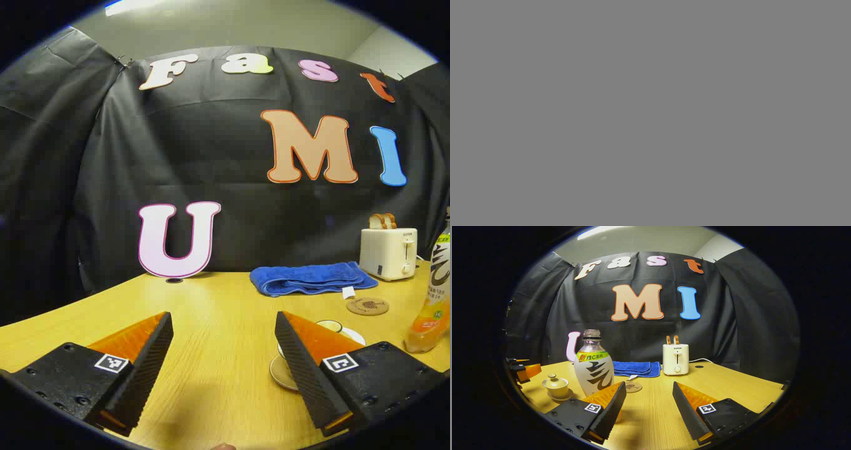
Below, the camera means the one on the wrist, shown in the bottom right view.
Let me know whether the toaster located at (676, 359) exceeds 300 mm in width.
no
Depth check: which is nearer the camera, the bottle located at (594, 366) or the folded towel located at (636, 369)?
Should be the bottle.
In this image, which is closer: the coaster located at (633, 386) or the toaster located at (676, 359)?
I'd say the coaster.
